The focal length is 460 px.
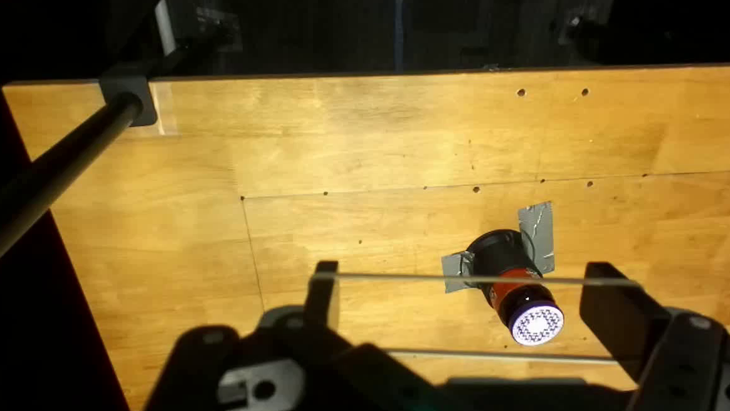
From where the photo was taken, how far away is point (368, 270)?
0.649 metres

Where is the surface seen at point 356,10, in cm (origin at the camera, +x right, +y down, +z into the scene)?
(-2.0, -47.3, 112.3)

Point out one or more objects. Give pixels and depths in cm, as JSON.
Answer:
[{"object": "thin pale elastic", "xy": [404, 277], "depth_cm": 64.5}, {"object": "cup", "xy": [538, 324], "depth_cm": 54.2}, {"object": "dark pole", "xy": [66, 164], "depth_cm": 34.4}]

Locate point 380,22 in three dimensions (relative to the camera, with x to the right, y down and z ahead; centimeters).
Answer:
(3.8, -44.8, 113.6)

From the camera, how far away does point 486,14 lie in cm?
113.3

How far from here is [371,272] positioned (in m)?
0.653

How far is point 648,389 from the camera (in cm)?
8.3

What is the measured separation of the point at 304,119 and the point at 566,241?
0.412 meters

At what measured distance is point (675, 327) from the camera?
0.111 meters

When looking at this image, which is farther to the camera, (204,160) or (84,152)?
(204,160)

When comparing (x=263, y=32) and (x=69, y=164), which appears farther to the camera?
(x=263, y=32)

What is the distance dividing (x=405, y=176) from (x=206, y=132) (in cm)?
24.3

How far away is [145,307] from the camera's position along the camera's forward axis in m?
0.646

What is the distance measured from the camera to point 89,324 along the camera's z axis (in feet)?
2.145

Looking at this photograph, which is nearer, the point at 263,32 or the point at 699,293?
the point at 699,293

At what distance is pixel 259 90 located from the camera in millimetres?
514

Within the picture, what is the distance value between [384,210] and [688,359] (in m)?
0.514

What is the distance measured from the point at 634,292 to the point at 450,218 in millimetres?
493
